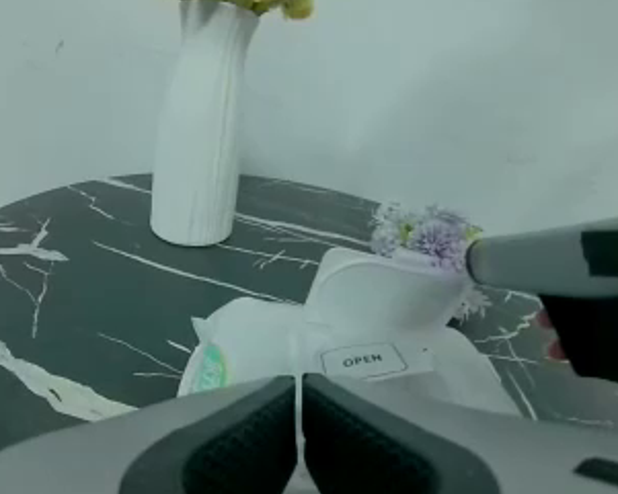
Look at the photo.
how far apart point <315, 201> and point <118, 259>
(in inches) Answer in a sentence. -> The actual distance between point <315, 201> and point <118, 259> is close to 14.3 inches.
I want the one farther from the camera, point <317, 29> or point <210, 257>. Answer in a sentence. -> Comparing point <210, 257> and point <317, 29>, the more distant object is point <317, 29>.
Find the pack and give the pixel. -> <263, 341>
